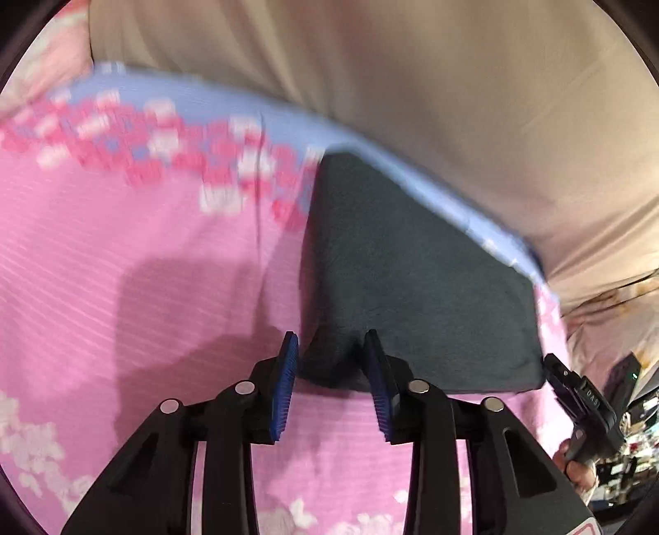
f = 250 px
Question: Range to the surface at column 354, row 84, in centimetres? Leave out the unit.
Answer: 23.3

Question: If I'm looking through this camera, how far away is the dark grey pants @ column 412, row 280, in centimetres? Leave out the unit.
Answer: 19.2

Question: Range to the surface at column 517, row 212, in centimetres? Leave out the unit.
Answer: 35.7

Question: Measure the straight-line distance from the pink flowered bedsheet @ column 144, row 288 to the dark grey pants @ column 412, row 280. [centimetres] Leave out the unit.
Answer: 18.7

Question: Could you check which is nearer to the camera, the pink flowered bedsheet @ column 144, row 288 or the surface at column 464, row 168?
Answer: pink flowered bedsheet @ column 144, row 288

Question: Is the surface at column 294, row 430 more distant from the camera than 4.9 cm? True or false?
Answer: True.

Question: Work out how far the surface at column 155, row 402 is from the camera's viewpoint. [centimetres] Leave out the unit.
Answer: 9.4

